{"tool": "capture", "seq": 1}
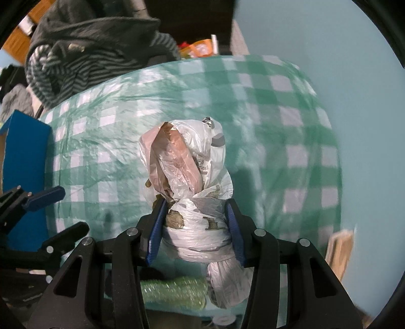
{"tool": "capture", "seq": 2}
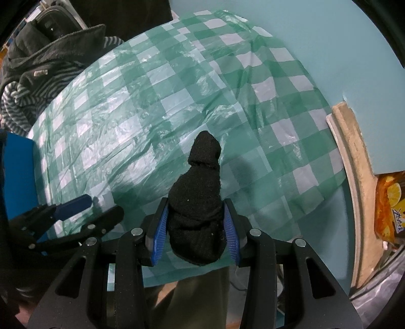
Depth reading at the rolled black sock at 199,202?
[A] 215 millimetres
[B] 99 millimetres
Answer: B
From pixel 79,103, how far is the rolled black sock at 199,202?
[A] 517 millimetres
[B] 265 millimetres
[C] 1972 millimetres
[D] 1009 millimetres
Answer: B
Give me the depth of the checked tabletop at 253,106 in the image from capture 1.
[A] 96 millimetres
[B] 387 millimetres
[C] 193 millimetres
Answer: C
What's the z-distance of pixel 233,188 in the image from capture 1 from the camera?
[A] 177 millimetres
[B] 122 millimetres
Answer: A
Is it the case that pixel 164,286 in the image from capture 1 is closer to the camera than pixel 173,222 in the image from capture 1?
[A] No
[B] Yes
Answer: A
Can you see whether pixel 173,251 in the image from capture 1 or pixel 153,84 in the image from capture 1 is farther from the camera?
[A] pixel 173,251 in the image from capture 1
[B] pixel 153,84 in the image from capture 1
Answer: B
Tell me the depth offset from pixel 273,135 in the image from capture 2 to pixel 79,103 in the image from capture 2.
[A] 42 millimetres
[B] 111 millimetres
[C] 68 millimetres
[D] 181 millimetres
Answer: A
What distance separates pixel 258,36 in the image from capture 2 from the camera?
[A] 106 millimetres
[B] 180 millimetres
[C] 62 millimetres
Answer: B
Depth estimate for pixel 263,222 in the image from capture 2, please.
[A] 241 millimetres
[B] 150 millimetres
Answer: B
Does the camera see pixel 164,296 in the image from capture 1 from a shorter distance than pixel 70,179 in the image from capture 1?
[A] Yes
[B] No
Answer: A
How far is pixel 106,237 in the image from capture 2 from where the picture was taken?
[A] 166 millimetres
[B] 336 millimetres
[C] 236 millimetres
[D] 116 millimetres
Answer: A
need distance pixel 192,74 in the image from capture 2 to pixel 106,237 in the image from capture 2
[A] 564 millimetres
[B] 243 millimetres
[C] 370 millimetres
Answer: B
